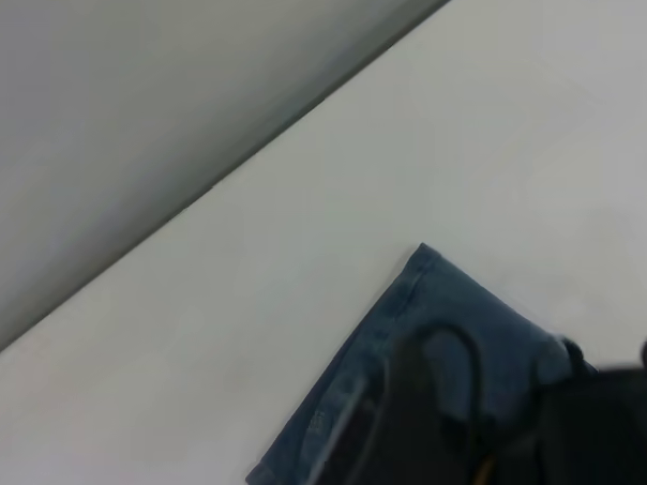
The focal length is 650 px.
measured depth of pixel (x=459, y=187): 50 centimeters.
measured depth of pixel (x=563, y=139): 51 centimeters.
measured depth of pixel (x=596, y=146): 51 centimeters.
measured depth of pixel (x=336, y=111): 55 centimeters.
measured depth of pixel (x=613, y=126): 51 centimeters.
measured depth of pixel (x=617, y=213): 48 centimeters.
